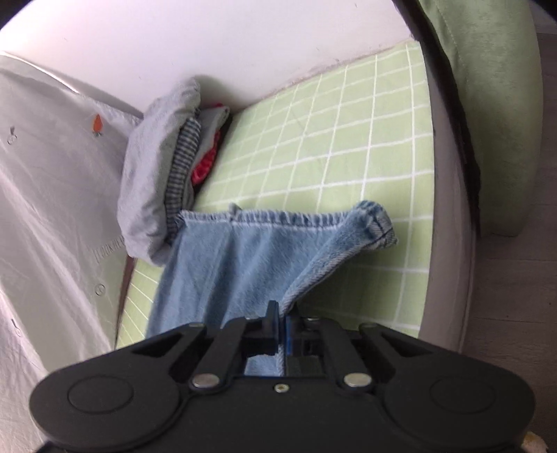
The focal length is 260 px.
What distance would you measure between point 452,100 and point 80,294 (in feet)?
2.823

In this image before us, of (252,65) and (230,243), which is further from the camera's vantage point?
(252,65)

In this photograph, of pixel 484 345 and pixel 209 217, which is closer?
pixel 209 217

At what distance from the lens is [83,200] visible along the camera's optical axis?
498mm

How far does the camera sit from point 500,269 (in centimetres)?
57.9

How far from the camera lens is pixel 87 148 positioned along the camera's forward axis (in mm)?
493

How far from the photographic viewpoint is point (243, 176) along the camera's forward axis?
36.2 cm

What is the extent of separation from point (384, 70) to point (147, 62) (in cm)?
42.7

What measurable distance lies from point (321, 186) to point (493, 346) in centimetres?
72.3

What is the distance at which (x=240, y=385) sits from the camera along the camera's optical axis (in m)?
0.054

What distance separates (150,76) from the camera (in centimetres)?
40.0

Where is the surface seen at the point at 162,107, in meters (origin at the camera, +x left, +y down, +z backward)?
(0.220, -0.241, -0.387)

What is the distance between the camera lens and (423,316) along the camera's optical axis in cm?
15.0

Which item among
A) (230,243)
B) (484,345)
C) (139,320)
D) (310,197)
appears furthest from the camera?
(484,345)

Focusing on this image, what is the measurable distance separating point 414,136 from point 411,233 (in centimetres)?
9.1

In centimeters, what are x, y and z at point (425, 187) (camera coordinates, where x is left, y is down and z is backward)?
(-10.8, -4.0, -17.5)

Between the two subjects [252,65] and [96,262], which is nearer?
[252,65]

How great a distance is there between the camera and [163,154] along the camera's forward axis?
0.371 metres

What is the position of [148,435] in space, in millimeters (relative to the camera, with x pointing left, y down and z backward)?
(26, 37, -34)

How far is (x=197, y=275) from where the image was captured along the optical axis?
321mm

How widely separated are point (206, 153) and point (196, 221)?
14.7 centimetres

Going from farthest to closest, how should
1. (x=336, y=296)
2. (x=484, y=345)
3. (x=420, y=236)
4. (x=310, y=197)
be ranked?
(x=484, y=345) → (x=310, y=197) → (x=336, y=296) → (x=420, y=236)

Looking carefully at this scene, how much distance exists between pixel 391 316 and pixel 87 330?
2.361 feet
